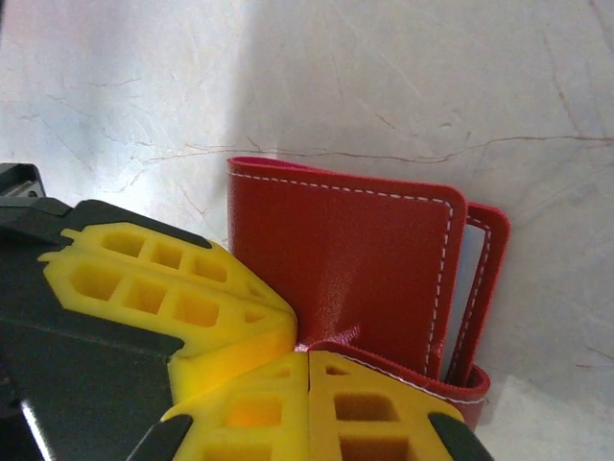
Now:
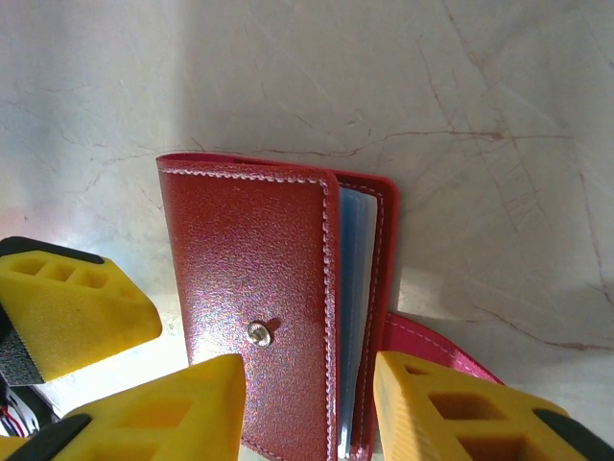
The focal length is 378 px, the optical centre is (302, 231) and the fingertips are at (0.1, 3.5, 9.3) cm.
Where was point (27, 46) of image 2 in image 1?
[78, 39]
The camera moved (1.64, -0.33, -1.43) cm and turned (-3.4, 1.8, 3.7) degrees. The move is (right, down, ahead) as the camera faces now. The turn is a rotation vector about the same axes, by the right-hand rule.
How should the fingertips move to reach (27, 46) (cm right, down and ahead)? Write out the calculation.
Match in image 1: (78, 39)
Lens distortion: small
With the camera's turn undone = (78, 39) rotated by (3.4, -1.8, -3.7) degrees = (41, 22)
Disparity in y = 22 - 46 = -24 px
Pixels from centre = 22 - 231 = -209 px
Depth = (focal length × move down - pixels from centre × move ahead) / disparity = (378 × (-0.33) - (-209) × (-1.43)) / (-24) = (-124.74 - 298.87) / (-24) = -423.61 / (-24) = 17.7 cm
Right of the camera ≈ -13.0 cm
Down from the camera ≈ -8.8 cm
From the fingertips = (right, down, depth) - fingertips = (-13.0, -8.8, 17.7) - (0.1, 3.5, 9.3) = (-13.1, -12.3, 8.4) cm
Between the fingers? no
